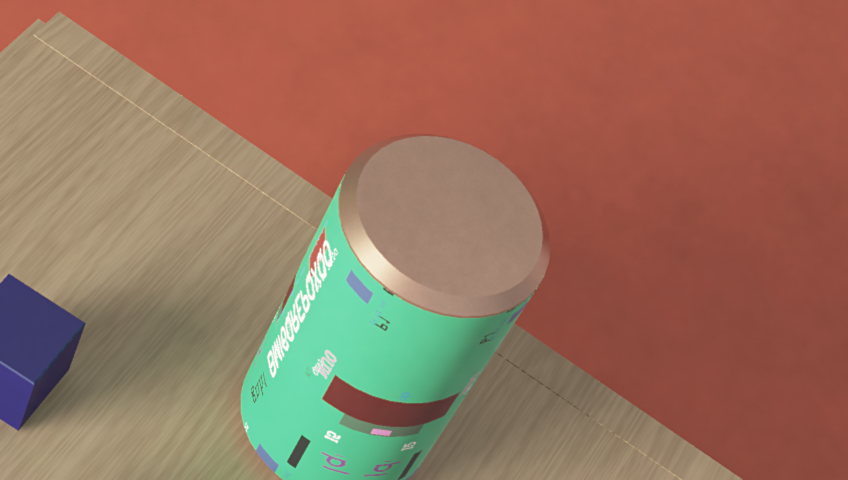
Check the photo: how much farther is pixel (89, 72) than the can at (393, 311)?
15.8 cm

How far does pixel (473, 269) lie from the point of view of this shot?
58.3 cm

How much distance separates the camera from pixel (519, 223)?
59.9 cm

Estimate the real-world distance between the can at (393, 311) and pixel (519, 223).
4.9 cm

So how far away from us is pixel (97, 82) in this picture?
73.7 cm

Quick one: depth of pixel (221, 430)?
66.8 cm

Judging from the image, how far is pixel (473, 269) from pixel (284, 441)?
10.3 cm

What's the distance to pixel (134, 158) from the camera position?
72.2 cm

